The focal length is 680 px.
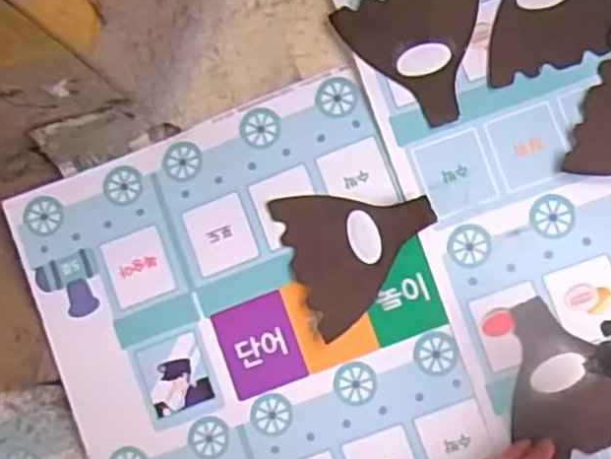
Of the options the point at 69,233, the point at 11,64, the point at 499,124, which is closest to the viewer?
the point at 11,64

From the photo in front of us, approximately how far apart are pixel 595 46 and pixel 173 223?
0.422 metres

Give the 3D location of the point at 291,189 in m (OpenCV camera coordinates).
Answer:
(-0.012, -0.037, 0.641)

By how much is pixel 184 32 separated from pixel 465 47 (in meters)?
0.256

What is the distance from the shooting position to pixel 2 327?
26.64 inches

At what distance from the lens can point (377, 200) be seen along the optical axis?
62.1 cm

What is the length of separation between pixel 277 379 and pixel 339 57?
1.001 ft

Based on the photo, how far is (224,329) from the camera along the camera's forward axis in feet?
2.098

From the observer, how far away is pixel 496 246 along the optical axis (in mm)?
599

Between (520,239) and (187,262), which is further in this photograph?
(187,262)

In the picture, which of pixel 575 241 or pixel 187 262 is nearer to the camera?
pixel 575 241

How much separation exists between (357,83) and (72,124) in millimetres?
268

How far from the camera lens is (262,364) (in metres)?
0.632

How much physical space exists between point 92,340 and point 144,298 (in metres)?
0.063

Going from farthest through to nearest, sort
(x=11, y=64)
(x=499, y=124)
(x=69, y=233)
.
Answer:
(x=69, y=233), (x=499, y=124), (x=11, y=64)

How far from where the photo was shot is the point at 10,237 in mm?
690

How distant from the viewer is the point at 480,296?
0.601 m

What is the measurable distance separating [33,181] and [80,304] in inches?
5.47

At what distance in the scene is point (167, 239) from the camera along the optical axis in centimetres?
66.3

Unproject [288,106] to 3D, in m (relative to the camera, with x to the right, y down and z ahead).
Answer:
(-0.015, -0.115, 0.647)

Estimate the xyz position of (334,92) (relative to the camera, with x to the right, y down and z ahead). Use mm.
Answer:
(27, -128, 639)

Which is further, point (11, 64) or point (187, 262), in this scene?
point (187, 262)

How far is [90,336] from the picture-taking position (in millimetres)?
663
